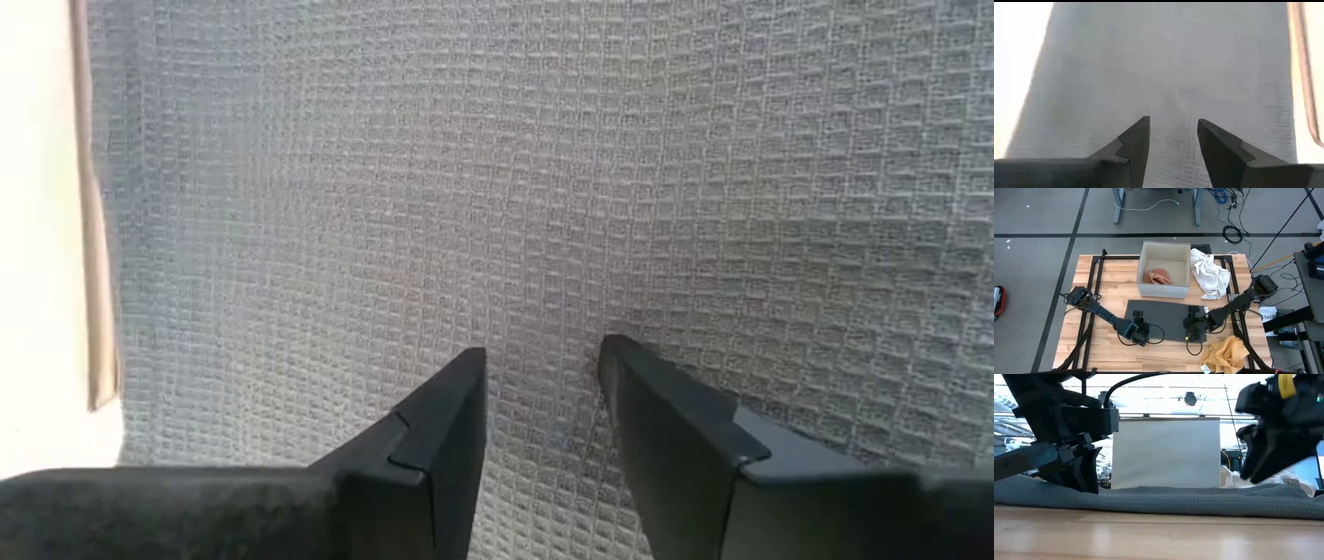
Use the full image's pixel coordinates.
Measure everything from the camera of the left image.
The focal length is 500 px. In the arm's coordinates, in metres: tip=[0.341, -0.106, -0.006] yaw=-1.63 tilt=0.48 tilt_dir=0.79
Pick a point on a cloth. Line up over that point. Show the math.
Cloth: at (543, 185)
Going straight down, the gripper lands at: (553, 369)
Gap right in the image ≈ -0.001 m
Gap up in the image ≈ 0.041 m
Image right, in the arm's axes = (cos(yaw), sin(yaw)) = (cos(-1.63), sin(-1.63)) = (-0.059, -0.998)
Image up, in the arm's axes = (-sin(yaw), cos(yaw)) = (0.998, -0.059)
Move = gap right × image right + gap up × image up = -0.001 × (-0.059, -0.998) + 0.041 × (0.998, -0.059) = (0.041, -0.001) m
New position = tip + move = (0.341, -0.106) + (0.041, -0.001) = (0.382, -0.107) m
Distance to move = √(0.041² + (-0.001)²) = 0.041 m
Already lined up (within 0.02 m)? 0.041 ≥ 0.02, so no
